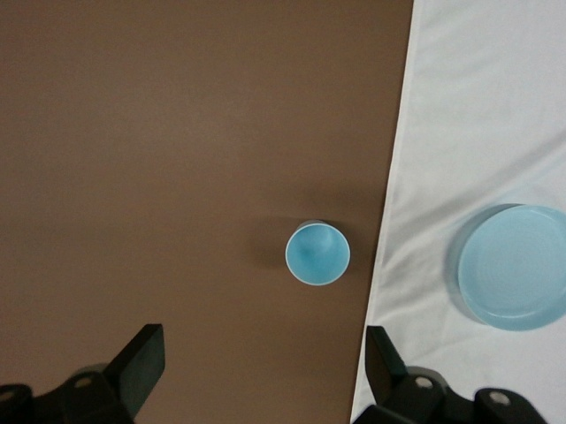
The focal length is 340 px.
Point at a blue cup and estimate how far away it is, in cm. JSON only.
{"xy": [317, 252], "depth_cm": 48.3}
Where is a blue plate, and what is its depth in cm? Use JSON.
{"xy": [511, 265], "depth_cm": 49.2}
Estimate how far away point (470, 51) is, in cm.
45.0
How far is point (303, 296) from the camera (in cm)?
50.7
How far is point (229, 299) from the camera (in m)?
0.51
